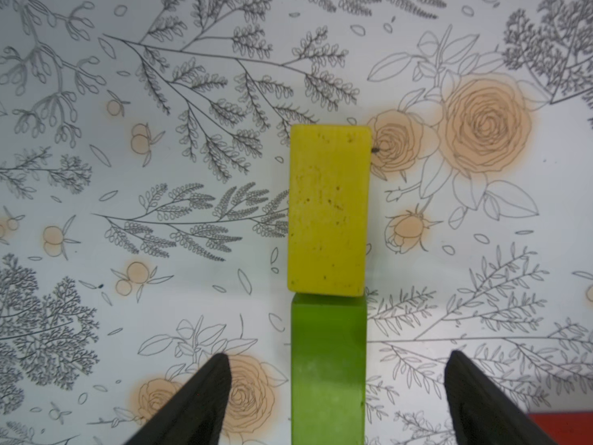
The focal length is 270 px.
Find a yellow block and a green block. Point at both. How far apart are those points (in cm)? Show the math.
Yellow block: at (328, 149), depth ≈ 9.8 cm
Green block: at (328, 319), depth ≈ 10.4 cm
Gap in the image plane ≈ 5.9 cm
Depth gap = 10.4 - 9.8 = 0.6 cm
Total distance = √(gap in the image plane² + depth gap²) = √(5.9² + 0.6²) = 5.9 cm
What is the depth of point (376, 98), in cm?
12.3
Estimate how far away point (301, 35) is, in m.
0.123
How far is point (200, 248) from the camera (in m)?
0.135
